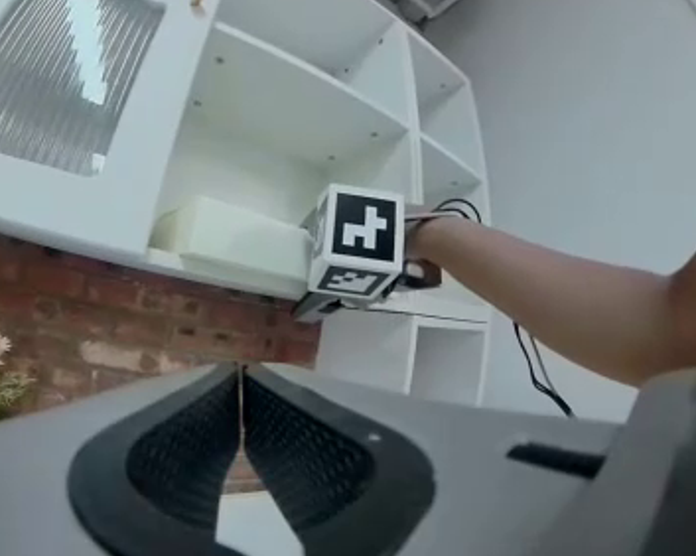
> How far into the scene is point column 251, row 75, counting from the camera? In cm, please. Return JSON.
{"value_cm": 37}
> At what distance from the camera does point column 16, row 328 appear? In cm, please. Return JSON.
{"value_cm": 31}
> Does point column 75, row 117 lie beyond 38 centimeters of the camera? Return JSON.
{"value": false}
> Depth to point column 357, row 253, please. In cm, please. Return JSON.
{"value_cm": 25}
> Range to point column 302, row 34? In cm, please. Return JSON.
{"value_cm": 59}
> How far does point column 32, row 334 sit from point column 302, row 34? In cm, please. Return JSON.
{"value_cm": 89}
